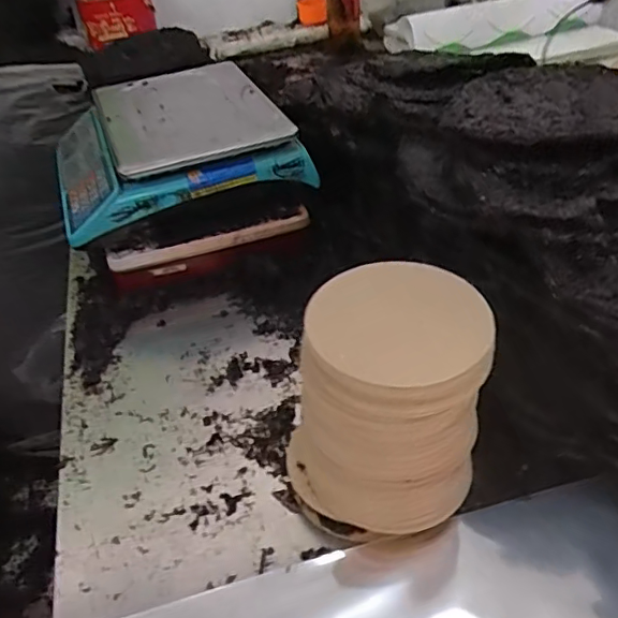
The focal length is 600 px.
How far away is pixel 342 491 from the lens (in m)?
0.498

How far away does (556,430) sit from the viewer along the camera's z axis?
55.7cm

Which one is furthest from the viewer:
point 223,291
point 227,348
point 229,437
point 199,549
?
point 223,291

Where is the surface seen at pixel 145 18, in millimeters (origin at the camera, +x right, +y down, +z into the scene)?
(-385, -683, 1420)

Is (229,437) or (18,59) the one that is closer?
(229,437)

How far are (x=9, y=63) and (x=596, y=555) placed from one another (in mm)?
1173

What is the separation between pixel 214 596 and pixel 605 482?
0.360 m

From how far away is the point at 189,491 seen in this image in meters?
0.572

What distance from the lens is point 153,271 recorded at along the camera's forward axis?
79.0 cm

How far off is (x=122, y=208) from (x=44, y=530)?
95.1 centimetres

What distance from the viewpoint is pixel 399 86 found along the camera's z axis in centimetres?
69.0

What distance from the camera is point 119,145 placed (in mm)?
787

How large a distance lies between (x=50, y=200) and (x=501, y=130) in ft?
3.081

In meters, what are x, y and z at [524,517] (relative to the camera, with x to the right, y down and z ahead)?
(0.200, 0.194, 0.560)

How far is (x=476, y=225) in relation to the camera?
0.582m

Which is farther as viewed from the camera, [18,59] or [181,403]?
[18,59]

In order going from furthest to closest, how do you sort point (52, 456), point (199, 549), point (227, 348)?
point (52, 456) → point (227, 348) → point (199, 549)

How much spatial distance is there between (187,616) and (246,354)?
297 mm

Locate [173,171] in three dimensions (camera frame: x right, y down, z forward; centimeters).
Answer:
(-16.8, -17.1, 74.7)

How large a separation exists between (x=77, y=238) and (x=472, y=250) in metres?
0.475

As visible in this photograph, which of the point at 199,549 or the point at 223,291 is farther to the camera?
the point at 223,291

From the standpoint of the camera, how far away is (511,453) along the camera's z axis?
1.841 ft

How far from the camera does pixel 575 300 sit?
44.3 centimetres
